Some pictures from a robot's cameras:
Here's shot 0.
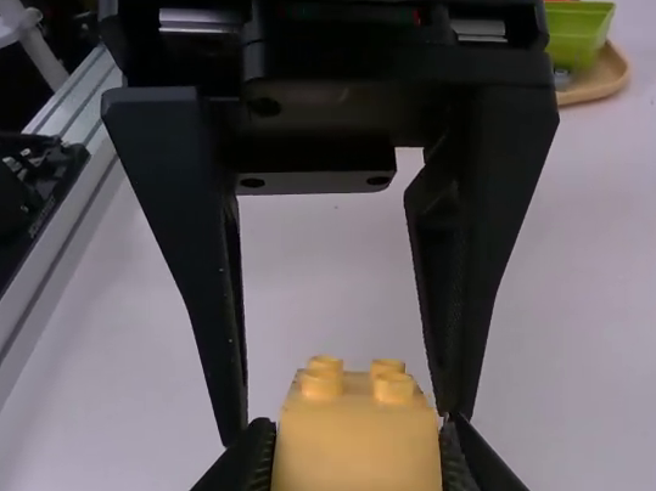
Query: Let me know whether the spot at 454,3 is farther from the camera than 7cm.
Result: yep
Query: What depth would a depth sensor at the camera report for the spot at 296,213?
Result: 37.7cm
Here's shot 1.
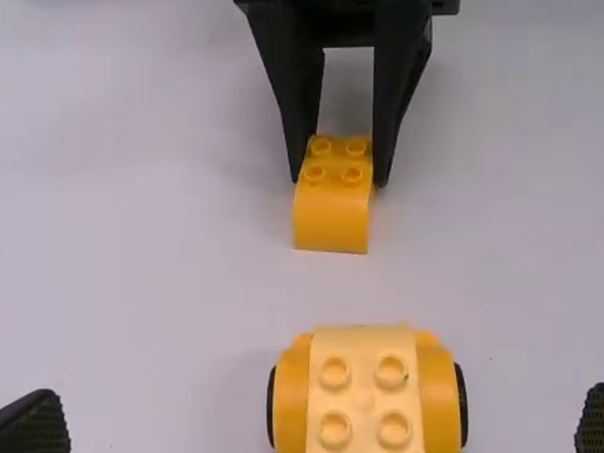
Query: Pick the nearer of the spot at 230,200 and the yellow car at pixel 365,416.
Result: the yellow car at pixel 365,416
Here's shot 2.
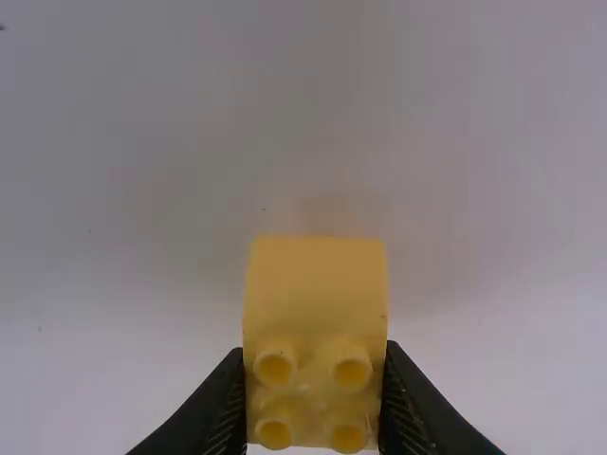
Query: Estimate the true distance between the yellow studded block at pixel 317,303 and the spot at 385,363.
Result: 2.0cm
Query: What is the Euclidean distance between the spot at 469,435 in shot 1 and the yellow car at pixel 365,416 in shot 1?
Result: 5.3cm
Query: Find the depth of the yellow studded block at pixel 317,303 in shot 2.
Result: 7.9cm
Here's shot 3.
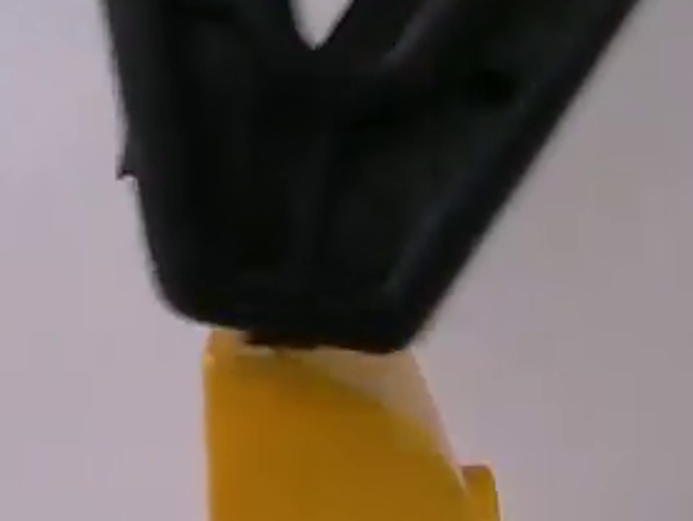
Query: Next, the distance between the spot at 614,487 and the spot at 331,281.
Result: 18.3cm
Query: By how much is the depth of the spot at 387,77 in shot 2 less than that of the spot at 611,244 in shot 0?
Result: 18.9cm
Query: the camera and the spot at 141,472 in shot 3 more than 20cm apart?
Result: yep
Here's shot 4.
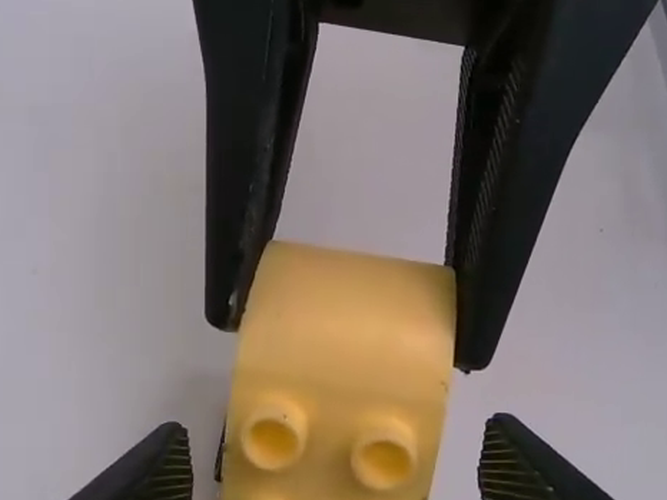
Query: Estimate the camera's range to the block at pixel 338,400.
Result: 7.8cm
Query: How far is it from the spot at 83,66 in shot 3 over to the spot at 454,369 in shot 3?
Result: 18.2cm
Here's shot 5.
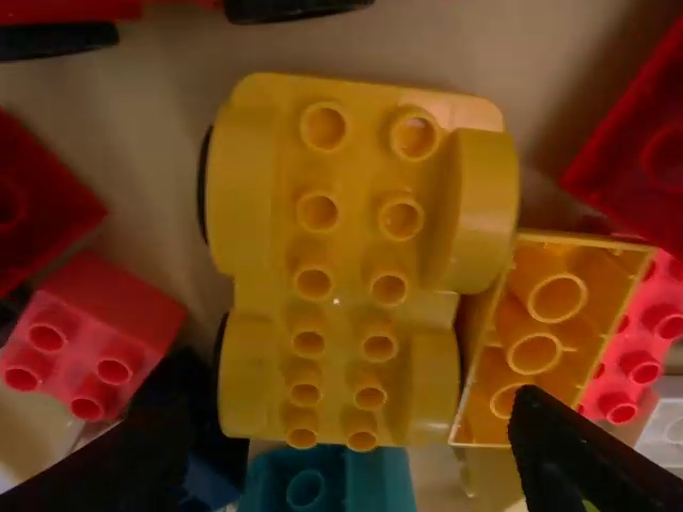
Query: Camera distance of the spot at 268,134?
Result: 7.4cm
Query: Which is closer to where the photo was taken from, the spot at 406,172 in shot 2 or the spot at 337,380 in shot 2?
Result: the spot at 337,380 in shot 2
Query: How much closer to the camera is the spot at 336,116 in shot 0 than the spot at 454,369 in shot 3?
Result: 13.3cm
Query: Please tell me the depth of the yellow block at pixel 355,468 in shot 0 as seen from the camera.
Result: 8.3cm
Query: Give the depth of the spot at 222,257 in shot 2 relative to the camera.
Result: 11.1cm
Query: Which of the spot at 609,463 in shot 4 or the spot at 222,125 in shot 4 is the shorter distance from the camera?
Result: the spot at 222,125 in shot 4
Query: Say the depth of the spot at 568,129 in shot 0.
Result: 36.8cm
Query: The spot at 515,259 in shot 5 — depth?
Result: 9.6cm
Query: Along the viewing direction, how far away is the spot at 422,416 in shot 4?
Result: 7.7cm
